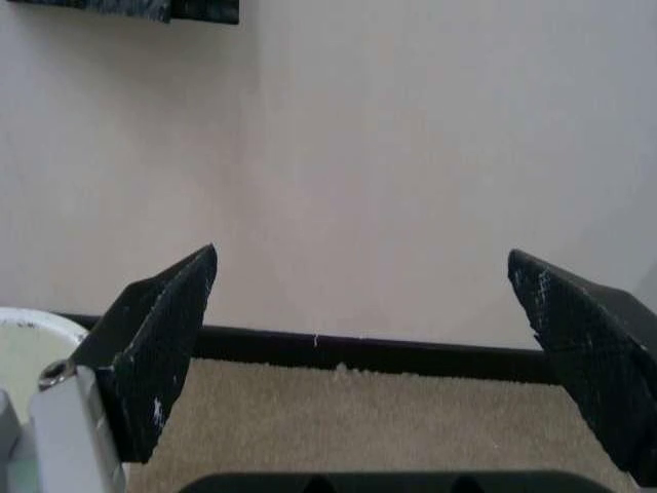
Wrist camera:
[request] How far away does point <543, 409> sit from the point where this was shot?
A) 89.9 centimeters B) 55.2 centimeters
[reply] B
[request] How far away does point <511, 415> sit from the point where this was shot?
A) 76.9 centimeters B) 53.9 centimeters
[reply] B
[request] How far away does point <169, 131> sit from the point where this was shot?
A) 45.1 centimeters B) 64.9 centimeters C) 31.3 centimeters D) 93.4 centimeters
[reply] A
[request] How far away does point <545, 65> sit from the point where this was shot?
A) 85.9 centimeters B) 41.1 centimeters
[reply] B
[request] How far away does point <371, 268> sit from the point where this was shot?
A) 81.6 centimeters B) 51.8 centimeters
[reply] B
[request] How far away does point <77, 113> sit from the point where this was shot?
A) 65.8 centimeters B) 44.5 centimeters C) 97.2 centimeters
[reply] B
